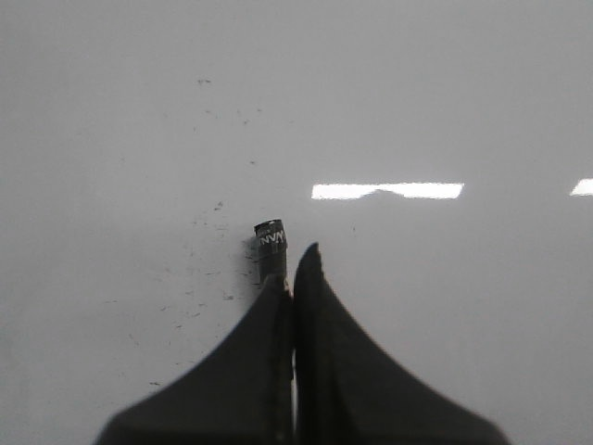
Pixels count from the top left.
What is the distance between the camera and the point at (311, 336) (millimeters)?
Looks like 91 millimeters.
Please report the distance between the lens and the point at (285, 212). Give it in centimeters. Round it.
About 34 centimeters.
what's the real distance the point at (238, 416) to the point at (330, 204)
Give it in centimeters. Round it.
roughly 29 centimeters
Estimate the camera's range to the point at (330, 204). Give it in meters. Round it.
About 0.34 meters.
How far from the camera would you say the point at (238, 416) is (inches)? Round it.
2 inches or so.
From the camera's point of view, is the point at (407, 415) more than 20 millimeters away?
Yes
